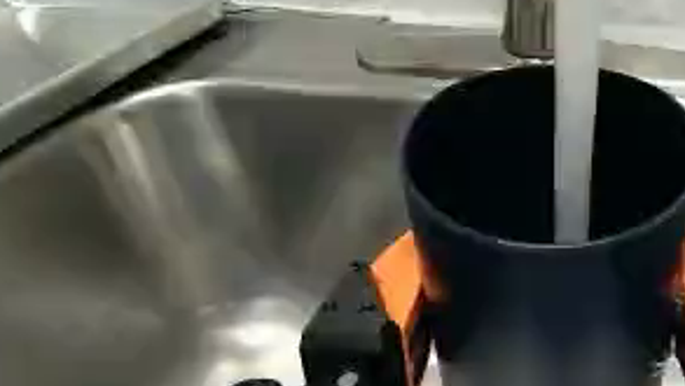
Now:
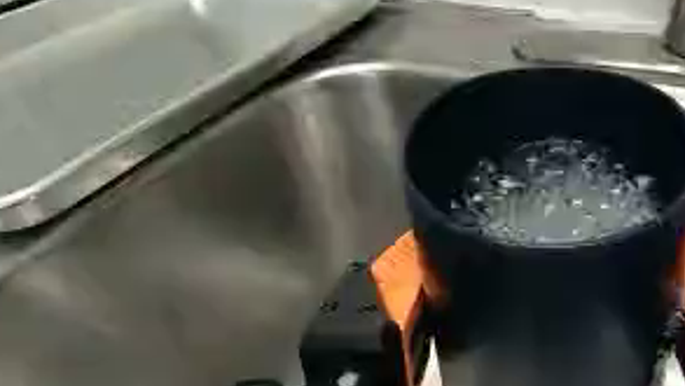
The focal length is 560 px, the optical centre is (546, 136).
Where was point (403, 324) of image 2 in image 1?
on the gripper
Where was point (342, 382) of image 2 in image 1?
on the gripper
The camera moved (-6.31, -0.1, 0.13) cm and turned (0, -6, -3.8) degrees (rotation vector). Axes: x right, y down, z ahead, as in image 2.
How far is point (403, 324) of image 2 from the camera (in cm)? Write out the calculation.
Match in image 1: it moves with the camera, so can't triangulate
Estimated depth ≈ 13.5 cm
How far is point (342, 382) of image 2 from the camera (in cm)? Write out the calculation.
Match in image 1: it moves with the camera, so can't triangulate
Estimated depth ≈ 12.0 cm
